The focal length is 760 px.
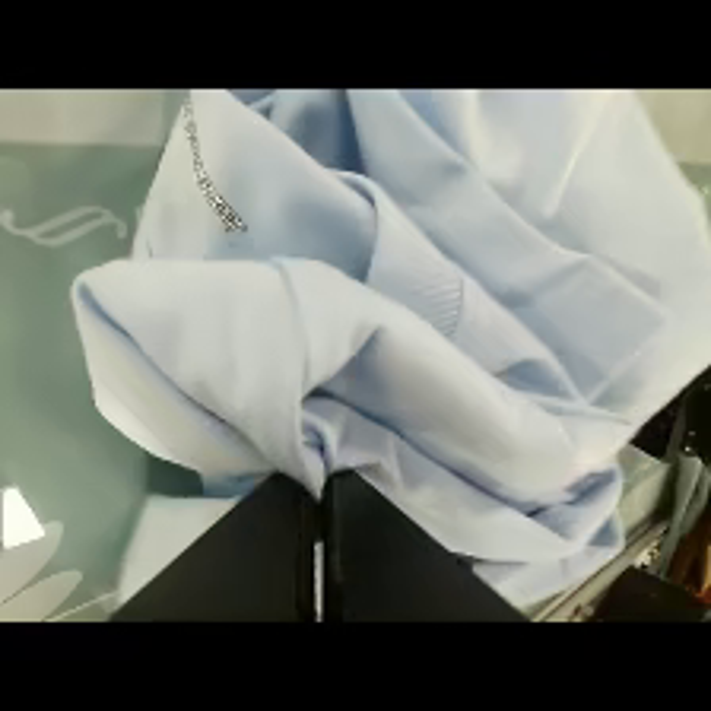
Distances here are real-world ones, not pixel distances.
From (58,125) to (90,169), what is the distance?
0.013 meters

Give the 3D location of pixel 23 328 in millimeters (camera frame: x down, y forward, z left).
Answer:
(-10, 189, 76)

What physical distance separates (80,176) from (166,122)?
28 millimetres

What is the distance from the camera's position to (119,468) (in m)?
0.226

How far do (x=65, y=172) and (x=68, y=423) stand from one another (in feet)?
0.221

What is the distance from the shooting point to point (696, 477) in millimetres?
724

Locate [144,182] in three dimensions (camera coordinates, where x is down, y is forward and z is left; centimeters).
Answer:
(-4.9, 20.0, 4.9)

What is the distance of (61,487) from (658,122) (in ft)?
1.220

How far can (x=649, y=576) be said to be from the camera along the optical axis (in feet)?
2.177

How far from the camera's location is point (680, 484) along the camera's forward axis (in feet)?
2.372

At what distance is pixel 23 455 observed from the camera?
0.201 m

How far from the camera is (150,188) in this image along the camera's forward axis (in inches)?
7.84

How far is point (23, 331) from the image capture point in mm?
189

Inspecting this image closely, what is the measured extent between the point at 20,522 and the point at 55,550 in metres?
0.017

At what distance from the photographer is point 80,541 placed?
0.223 meters

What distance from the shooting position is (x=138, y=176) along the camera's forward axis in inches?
7.78

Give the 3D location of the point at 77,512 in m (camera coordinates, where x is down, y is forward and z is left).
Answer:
(0.042, 0.219, 0.073)

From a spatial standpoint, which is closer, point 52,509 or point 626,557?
point 52,509

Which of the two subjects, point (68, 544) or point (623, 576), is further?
point (623, 576)

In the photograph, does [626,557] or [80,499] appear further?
[626,557]

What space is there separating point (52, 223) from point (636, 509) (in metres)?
0.593
